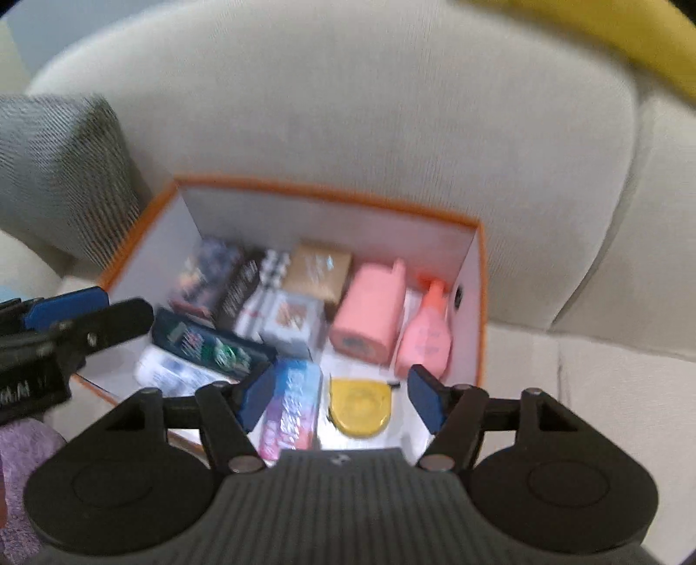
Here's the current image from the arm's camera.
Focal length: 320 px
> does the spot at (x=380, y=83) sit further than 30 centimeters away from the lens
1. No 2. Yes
1.
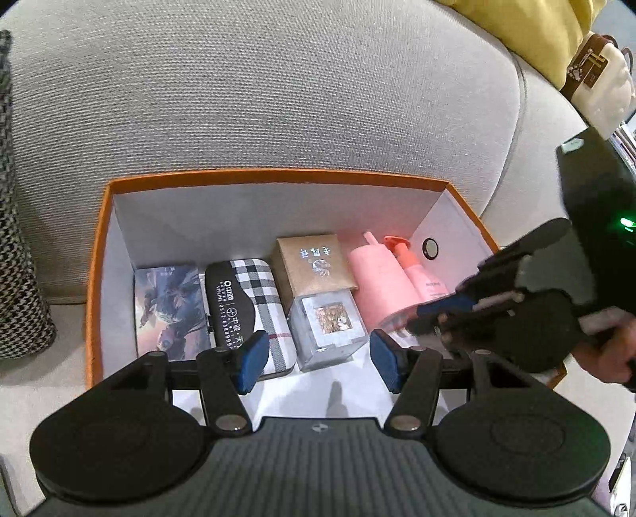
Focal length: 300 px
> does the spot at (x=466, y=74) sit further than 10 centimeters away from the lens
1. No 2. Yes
2.
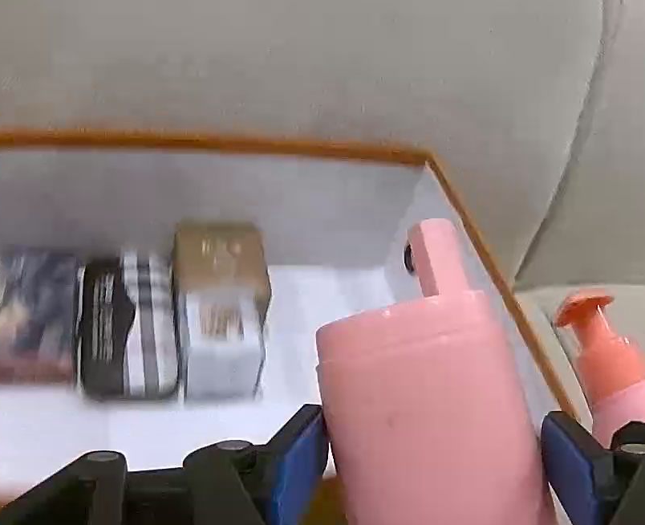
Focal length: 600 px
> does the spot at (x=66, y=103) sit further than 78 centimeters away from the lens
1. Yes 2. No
2.
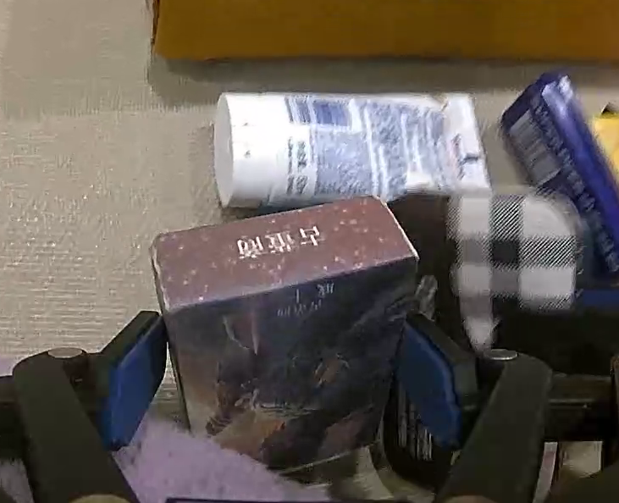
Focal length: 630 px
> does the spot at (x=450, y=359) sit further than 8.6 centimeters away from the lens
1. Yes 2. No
1.
